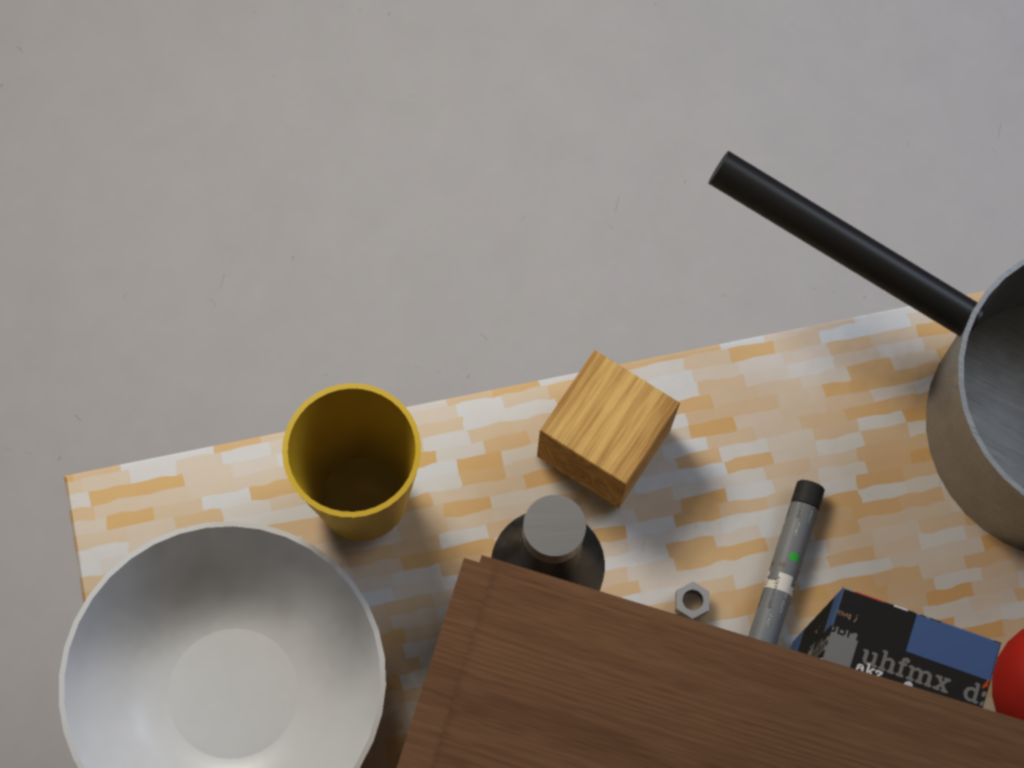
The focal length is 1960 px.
The spot at pixel (262, 425) or the spot at pixel (229, 567): which one is nearer the camera?

The spot at pixel (229, 567)

Tell me the distance from the viewpoint to the marker at (787, 561). I need it in centimetres. Round it. Spell it out.

One hundred fifteen centimetres

Please tell me the depth of the nut at (697, 591) as seen from the camera. I need it in centimetres. Round it. Spell it out.

One hundred fifteen centimetres

Give the depth of the bowl at (223, 657) relative to the camera. I need it in centimetres. Round it. Spell it out.

One hundred fourteen centimetres

Where along the depth axis is the block at (606, 428), counting from the camera in centimetres? Round it. Spell it out.

One hundred thirteen centimetres

Is the spot at pixel (782, 600) less than 60 centimetres away from where the picture was taken? Answer yes or no.

No

The spot at pixel (994, 10) nearer to the lens than the spot at pixel (358, 678)? Answer yes or no.

No

